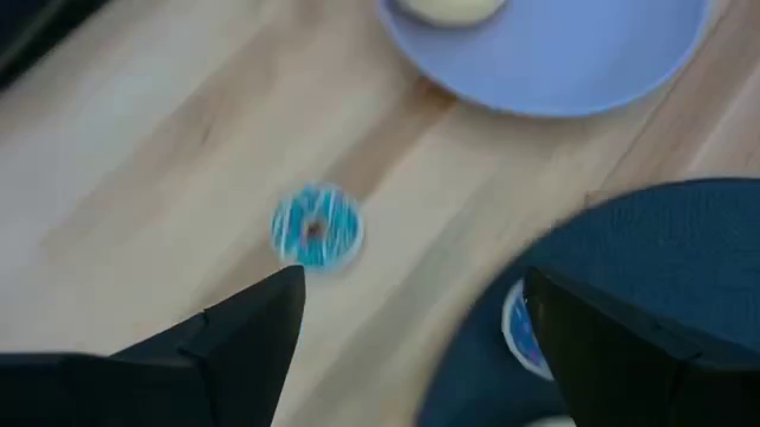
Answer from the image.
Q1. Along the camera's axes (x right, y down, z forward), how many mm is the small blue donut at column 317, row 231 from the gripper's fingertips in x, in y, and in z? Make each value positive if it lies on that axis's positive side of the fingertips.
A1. [-45, -12, 98]

